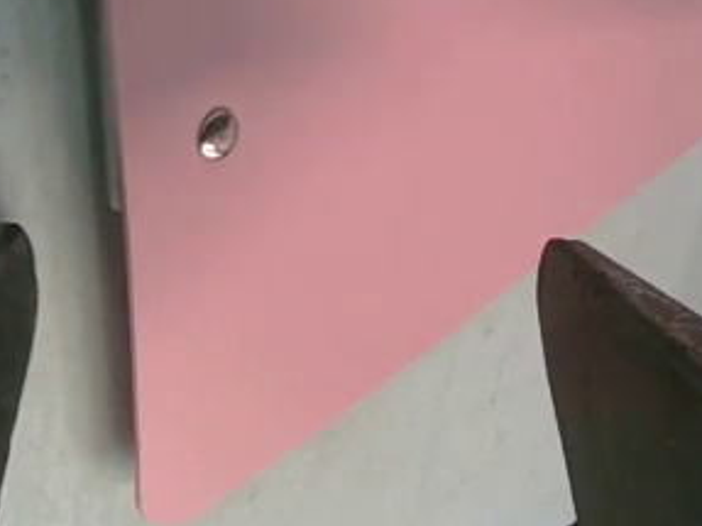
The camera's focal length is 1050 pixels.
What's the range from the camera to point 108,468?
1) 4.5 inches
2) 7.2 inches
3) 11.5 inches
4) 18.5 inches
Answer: 2
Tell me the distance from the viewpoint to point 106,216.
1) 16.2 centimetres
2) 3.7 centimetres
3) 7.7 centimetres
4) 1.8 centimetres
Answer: 1
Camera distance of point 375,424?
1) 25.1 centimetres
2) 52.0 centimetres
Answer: 1
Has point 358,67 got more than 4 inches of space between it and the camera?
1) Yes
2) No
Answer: 1
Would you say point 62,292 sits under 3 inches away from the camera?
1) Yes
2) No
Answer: 2
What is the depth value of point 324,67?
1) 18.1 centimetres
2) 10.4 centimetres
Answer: 1
